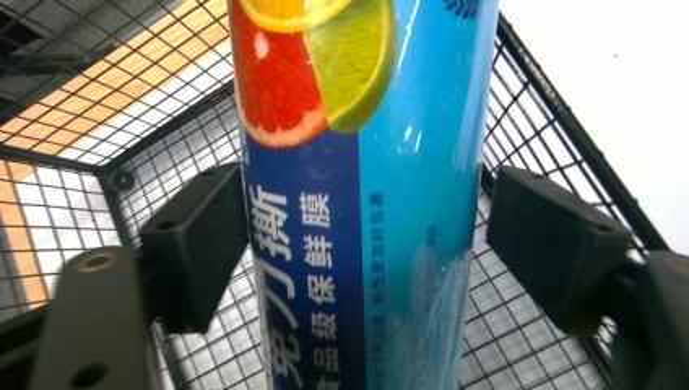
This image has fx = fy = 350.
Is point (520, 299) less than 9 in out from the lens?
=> Yes.
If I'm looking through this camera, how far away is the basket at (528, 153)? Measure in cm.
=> 17.9 cm.
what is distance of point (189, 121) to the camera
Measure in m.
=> 0.221 m.
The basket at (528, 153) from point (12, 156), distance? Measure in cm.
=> 27.4 cm.
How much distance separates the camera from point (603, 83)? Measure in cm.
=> 17.6 cm.
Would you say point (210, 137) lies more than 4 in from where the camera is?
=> Yes.
